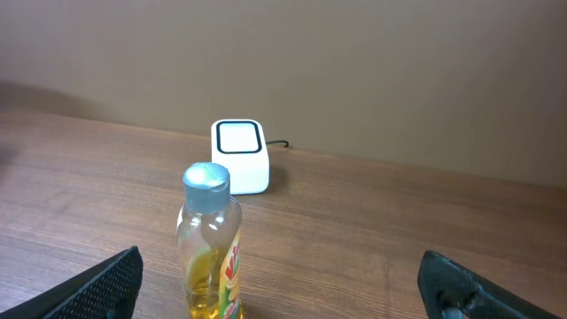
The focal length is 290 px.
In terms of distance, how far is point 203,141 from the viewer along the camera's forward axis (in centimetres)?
64.9

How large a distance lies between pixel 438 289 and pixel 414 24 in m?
0.530

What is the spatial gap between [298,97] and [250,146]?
0.188 meters

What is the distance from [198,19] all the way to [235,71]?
0.398 ft

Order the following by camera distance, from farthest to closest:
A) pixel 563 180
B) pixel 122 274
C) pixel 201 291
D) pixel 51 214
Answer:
pixel 563 180 > pixel 51 214 > pixel 201 291 > pixel 122 274

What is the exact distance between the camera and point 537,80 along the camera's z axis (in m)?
0.492

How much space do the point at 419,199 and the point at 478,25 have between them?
30.9 centimetres

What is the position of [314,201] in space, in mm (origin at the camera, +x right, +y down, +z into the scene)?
(55, 69, 461)

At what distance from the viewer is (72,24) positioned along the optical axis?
0.640 metres

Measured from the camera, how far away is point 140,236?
364mm

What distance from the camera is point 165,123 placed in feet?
2.285

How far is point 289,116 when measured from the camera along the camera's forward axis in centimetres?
62.1

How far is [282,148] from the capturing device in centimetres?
64.0

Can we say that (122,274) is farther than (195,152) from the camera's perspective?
No

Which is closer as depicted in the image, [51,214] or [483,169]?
[51,214]

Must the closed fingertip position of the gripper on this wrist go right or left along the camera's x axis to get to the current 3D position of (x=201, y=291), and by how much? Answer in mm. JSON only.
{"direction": "left", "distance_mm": 60}

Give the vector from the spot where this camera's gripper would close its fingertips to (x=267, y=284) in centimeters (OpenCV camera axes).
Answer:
(-1.4, 10.1, 21.4)

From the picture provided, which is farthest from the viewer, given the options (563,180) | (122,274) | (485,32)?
(563,180)

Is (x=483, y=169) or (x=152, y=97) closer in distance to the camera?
(x=483, y=169)

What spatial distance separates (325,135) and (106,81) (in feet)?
1.750

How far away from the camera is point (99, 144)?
1.969ft

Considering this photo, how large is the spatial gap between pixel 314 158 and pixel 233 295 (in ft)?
1.341

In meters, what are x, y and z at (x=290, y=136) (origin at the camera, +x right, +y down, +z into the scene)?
(0.021, -0.048, 0.640)

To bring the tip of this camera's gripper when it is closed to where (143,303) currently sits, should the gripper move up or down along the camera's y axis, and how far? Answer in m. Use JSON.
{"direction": "down", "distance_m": 0.107}

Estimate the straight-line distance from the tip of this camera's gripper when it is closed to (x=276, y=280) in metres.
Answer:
0.242

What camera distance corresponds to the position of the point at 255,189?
0.465m

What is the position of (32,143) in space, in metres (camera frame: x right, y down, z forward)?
(-0.510, -0.030, 0.584)
